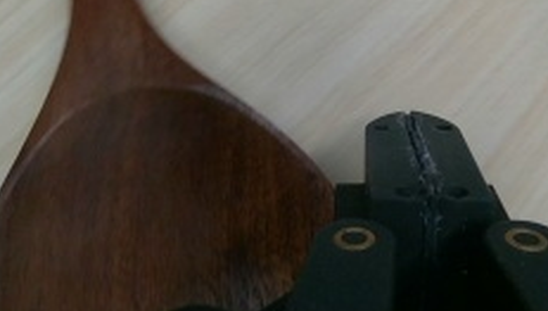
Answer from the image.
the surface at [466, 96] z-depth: 12.2 centimetres
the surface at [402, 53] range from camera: 12.6 centimetres
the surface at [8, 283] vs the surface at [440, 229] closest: the surface at [440, 229]
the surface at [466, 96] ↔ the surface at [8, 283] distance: 10.2 centimetres
